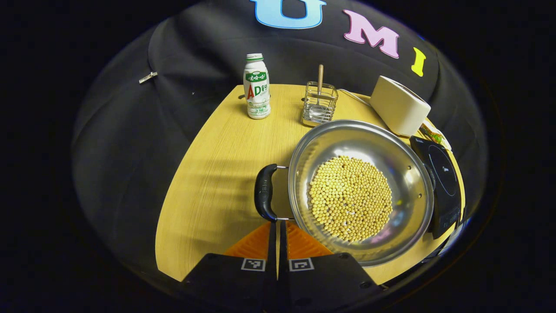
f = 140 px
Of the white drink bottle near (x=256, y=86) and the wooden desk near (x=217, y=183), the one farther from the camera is the white drink bottle.
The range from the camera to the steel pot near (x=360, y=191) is 216 millimeters.
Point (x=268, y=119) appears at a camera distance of 363 millimeters.
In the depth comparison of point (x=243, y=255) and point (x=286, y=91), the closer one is point (x=243, y=255).
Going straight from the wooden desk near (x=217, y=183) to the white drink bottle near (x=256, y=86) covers 254 millimeters.
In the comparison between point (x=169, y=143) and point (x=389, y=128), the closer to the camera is point (x=389, y=128).
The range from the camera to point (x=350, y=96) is 491 millimeters.
